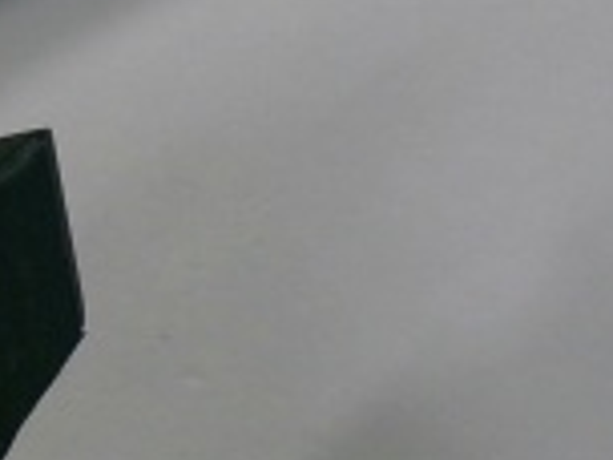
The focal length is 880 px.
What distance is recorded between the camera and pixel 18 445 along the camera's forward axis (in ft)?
0.508

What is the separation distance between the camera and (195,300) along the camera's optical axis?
166 millimetres

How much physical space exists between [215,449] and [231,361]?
1.6 cm

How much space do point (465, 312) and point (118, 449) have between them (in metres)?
0.064

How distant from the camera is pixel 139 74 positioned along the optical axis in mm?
197

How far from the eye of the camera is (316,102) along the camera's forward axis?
0.188 metres

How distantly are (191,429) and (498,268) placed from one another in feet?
0.204

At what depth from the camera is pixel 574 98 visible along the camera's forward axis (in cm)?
18.3

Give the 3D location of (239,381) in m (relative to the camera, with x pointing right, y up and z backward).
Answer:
(-0.011, -0.026, -0.157)

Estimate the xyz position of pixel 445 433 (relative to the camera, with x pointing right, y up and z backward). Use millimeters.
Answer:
(24, -35, -148)

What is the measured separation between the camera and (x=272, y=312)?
0.164 meters

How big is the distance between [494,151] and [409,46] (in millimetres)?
34

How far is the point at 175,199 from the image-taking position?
0.179 metres

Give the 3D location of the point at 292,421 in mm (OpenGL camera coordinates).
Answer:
(-2, -33, -153)

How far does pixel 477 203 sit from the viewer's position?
0.563 ft

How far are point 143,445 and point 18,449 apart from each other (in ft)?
0.068

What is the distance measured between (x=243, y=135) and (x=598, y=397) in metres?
0.088

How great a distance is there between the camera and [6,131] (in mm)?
192
